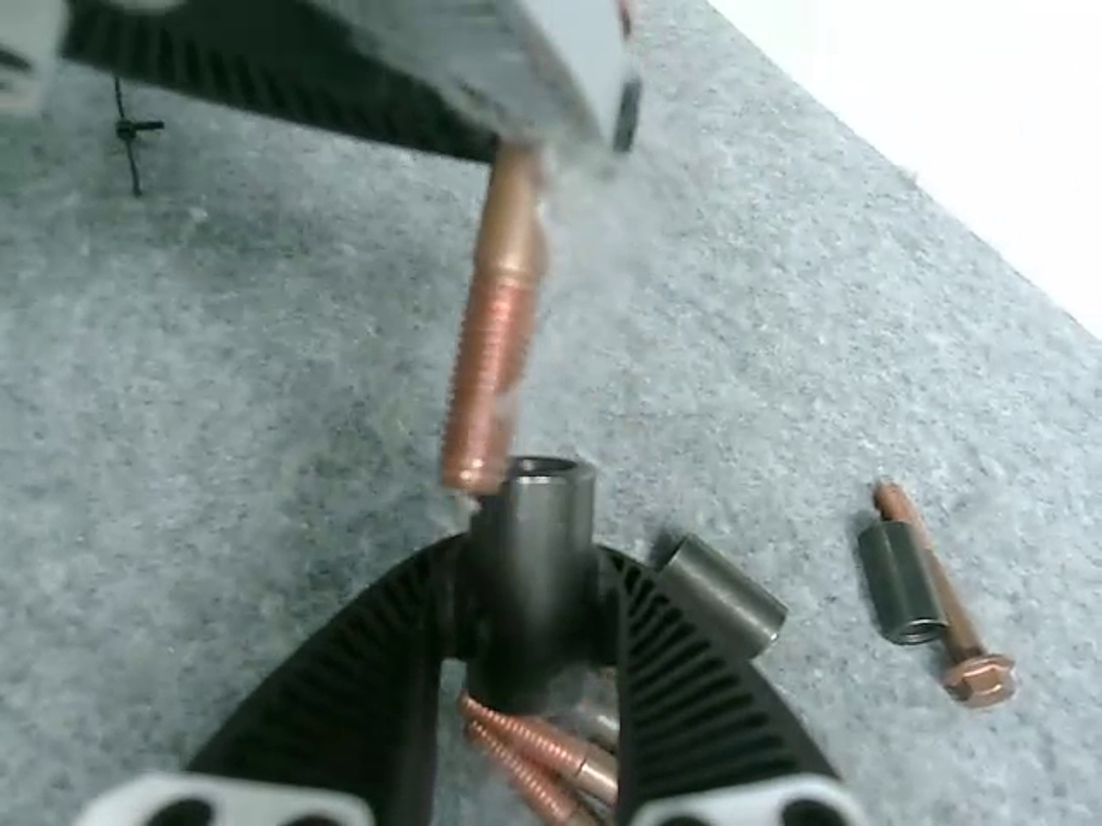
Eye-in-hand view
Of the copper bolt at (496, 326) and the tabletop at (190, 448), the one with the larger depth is the tabletop.
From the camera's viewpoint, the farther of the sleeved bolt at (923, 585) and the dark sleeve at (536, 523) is the sleeved bolt.
